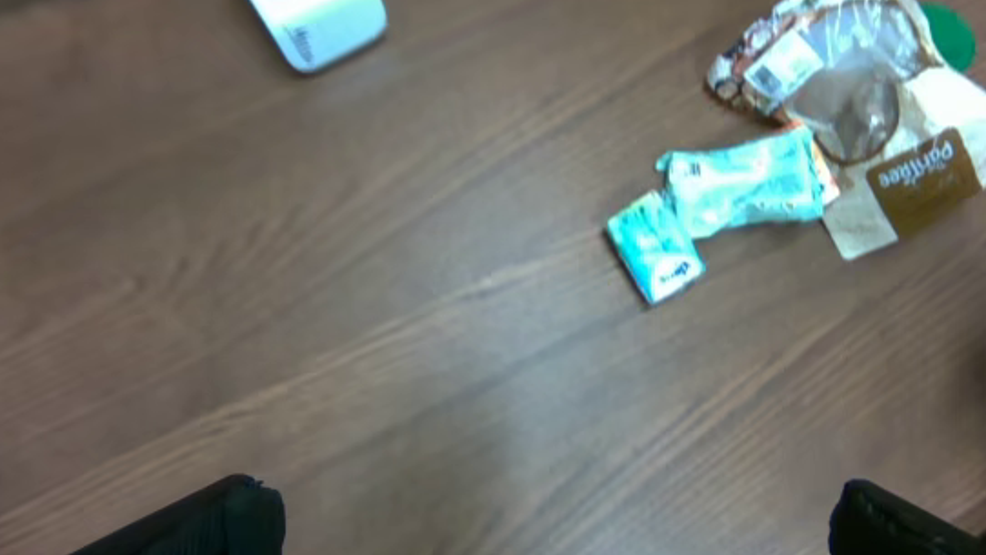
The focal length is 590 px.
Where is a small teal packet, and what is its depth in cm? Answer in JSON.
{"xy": [652, 241], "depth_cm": 46.3}
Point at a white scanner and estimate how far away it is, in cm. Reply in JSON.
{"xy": [317, 2], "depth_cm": 44.1}
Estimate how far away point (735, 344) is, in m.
0.485
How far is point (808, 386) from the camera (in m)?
0.484
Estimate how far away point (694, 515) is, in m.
0.456
